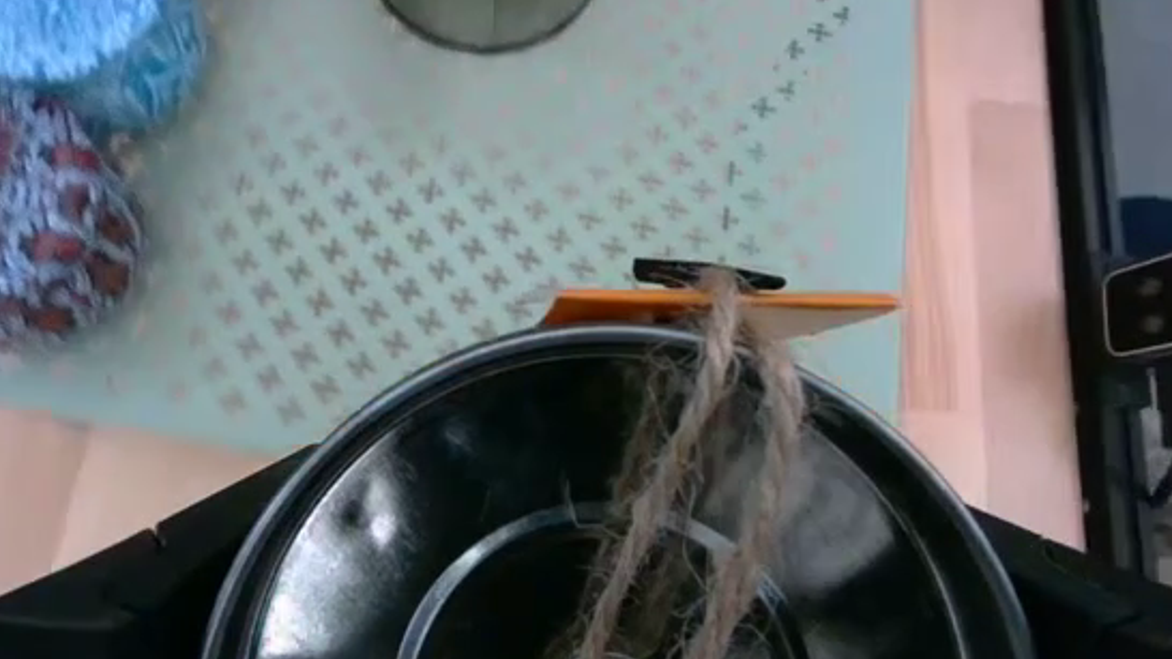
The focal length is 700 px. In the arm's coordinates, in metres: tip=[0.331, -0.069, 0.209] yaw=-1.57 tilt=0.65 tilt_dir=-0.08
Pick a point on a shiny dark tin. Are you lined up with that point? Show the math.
Shiny dark tin: at (595, 565)
Spot straight below the gripper: (568, 477)
Error right in the picture ≈ -0.003 m
Error up in the picture ≈ -0.013 m
Picture right, in the arm's axes = (cos(yaw), sin(yaw)) = (cos(-1.57), sin(-1.57)) = (0.001, -1.000)
Picture up, in the arm's axes = (-sin(yaw), cos(yaw)) = (1.000, 0.001)
Move = error right × picture right + error up × picture up = -0.003 × (0.001, -1.000) + (-0.013) × (1.000, 0.001) = (-0.013, 0.003) m
Goal = tip + move = (0.331, -0.069) + (-0.013, 0.003) = (0.318, -0.066) m
Distance to move = √((-0.013)² + 0.003²) = 0.013 m
Lined up (within 0.02 m)? 0.013 < 0.02, so yes
